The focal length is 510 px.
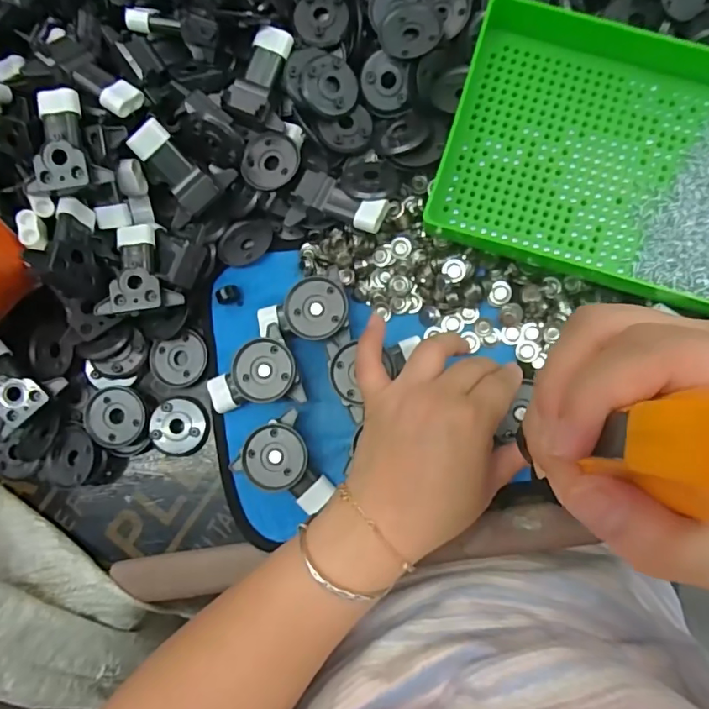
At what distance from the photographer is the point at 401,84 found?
0.363 meters

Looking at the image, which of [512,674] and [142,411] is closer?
[512,674]

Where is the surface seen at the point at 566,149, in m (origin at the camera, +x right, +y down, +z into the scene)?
(0.137, -0.132, 0.332)

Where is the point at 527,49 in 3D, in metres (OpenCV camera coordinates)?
(0.112, -0.199, 0.334)

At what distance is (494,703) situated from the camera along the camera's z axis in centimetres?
23.9

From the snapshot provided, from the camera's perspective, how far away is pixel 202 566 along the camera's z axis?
35.1 cm

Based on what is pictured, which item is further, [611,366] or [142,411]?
[142,411]

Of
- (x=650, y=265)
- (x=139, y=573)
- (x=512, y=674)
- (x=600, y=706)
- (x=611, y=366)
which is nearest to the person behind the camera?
(x=611, y=366)

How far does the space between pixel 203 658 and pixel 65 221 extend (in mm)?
281

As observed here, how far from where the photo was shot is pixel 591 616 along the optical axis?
12.68 inches

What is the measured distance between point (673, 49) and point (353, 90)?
205 mm

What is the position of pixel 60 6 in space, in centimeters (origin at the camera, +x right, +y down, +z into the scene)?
(-21.6, -25.6, 37.7)

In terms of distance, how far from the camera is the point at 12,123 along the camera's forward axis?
1.200 feet

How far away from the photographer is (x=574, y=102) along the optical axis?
1.093 ft

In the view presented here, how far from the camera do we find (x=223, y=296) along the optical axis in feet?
1.201

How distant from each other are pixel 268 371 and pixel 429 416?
0.126 meters

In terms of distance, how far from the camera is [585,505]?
140 mm

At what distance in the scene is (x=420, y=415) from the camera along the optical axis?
0.894ft

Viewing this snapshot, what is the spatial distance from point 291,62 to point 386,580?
0.335 metres

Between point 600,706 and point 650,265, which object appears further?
point 650,265

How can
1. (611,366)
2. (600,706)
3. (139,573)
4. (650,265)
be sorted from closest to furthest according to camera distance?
(611,366)
(600,706)
(650,265)
(139,573)

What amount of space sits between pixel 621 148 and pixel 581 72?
0.056m

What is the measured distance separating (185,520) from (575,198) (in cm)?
34.4
